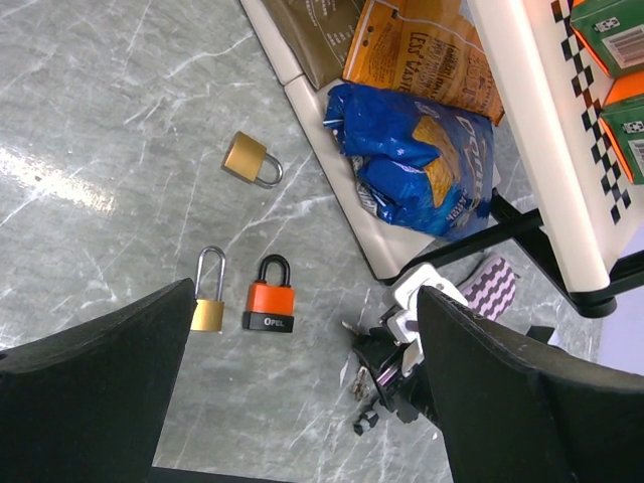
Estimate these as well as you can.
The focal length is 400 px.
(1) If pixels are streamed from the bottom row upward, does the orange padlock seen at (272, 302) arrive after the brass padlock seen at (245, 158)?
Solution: No.
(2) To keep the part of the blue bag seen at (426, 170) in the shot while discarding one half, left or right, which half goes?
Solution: Left.
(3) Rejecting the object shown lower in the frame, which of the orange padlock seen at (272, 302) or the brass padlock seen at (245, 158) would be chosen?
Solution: The brass padlock.
